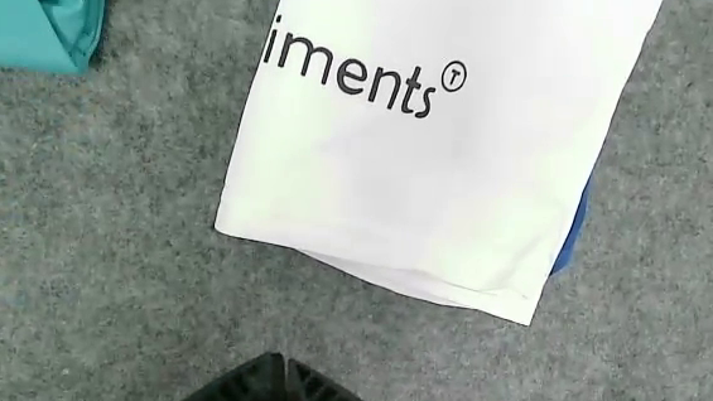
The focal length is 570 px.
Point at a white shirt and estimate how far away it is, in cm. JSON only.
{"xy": [451, 140], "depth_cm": 23.1}
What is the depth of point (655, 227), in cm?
29.6
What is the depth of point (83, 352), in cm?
24.4
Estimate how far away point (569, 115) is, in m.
0.230
